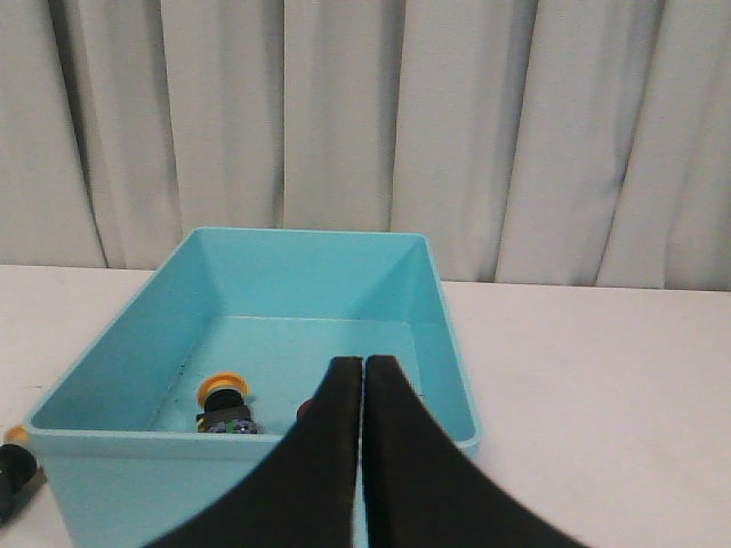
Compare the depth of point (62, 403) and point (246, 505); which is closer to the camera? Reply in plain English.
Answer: That would be point (246, 505).
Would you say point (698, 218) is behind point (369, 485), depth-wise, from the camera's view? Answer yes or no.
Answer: Yes
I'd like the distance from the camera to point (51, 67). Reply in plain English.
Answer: 23.7 inches from the camera.
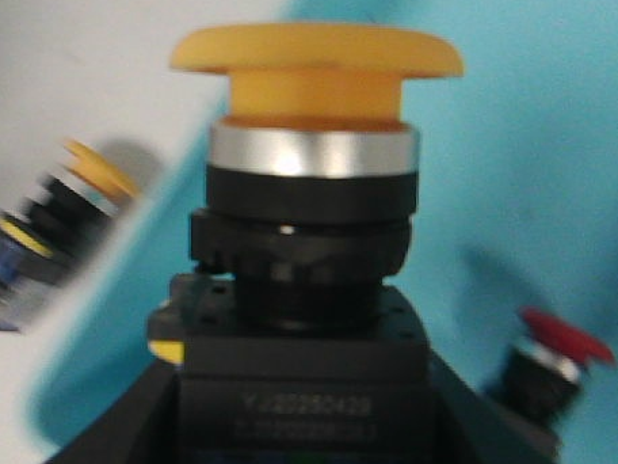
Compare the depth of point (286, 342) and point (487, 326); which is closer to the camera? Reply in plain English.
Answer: That would be point (286, 342).
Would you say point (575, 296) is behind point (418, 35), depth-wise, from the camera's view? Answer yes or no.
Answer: Yes
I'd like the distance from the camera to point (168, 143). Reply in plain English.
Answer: 12.3 inches from the camera.
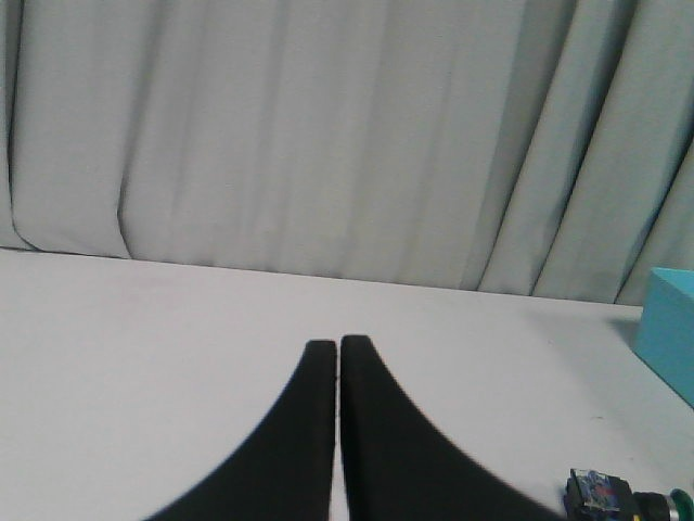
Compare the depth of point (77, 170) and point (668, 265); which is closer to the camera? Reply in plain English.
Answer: That would be point (77, 170).
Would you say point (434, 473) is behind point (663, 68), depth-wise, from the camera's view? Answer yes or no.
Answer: No
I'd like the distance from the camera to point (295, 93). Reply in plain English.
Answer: 23.4 inches from the camera.
